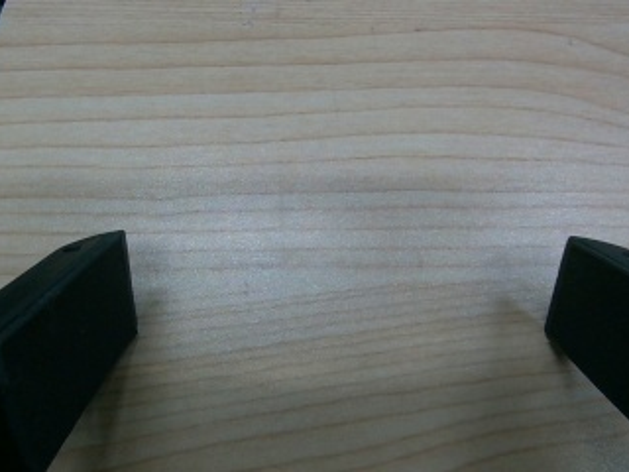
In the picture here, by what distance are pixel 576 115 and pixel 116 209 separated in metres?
0.134

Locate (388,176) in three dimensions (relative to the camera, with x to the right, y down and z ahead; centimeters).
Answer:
(2.0, -1.7, 11.8)

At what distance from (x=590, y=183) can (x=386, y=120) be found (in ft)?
0.190

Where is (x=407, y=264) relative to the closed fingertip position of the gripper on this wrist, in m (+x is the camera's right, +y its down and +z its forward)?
(0.018, 0.000, -0.004)

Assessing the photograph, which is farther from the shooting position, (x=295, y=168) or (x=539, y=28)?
(x=539, y=28)

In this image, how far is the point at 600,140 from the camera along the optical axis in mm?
123

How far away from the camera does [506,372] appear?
10.0 cm

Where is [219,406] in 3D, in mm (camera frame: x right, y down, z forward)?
(-22, 38, 95)

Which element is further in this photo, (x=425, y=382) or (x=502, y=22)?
(x=502, y=22)

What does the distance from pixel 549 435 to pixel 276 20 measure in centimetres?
14.0

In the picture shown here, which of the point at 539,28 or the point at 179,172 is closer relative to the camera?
the point at 179,172

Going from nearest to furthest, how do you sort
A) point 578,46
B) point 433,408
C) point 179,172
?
point 433,408
point 179,172
point 578,46

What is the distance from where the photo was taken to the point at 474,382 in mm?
99

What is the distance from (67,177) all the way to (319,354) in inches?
3.30

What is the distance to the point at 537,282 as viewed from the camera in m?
0.109

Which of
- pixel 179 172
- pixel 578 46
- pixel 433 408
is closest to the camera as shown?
pixel 433 408

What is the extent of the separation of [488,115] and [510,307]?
0.187 feet

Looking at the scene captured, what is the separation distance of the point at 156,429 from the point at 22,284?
4.7cm

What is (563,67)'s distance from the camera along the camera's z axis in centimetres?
13.4

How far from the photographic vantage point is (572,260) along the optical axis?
78 mm

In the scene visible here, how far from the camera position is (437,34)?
139 millimetres

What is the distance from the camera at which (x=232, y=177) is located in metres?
0.116

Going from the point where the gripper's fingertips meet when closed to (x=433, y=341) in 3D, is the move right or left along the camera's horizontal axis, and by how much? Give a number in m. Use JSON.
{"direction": "right", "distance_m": 0.022}

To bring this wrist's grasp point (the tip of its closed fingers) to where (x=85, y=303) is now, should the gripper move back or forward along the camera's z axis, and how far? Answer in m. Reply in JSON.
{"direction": "back", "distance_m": 0.044}

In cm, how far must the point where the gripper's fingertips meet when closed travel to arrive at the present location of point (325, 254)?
0.6

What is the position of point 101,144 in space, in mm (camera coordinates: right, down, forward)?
(-61, -26, 120)

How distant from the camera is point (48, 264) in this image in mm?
72
